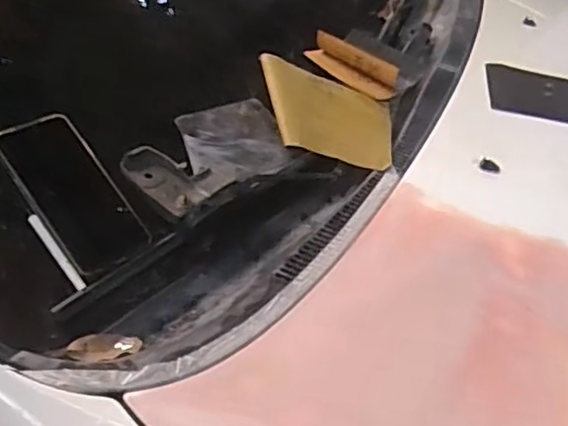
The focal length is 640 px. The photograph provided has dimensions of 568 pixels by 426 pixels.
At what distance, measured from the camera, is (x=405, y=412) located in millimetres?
519

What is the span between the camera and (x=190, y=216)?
63.8 cm

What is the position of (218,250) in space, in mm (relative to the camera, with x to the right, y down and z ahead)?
(-66, 38, 656)

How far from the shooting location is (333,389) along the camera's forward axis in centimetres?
53.2

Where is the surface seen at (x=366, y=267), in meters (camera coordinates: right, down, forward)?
(0.081, 0.054, 0.630)

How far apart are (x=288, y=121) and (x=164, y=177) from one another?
178 millimetres

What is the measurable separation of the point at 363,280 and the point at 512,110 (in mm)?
416

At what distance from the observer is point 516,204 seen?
0.735 metres

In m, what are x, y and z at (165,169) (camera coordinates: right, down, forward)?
(-0.124, -0.046, 0.680)

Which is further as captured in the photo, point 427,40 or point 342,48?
point 427,40

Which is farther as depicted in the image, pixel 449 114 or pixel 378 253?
pixel 449 114

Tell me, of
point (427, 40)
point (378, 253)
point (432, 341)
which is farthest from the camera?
point (427, 40)

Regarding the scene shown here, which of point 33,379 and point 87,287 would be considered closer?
point 33,379

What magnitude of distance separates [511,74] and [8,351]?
79.3cm

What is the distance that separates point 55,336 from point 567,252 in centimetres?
51.5

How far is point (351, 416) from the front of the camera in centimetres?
51.6

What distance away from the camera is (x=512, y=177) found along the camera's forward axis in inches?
30.30

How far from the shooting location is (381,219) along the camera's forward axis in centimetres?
69.0

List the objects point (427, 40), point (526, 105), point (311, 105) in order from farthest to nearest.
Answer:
point (427, 40) > point (526, 105) > point (311, 105)

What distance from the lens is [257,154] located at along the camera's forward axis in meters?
0.763

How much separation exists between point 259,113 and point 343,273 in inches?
10.30

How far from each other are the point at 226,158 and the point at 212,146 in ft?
0.069

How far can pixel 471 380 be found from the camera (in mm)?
535
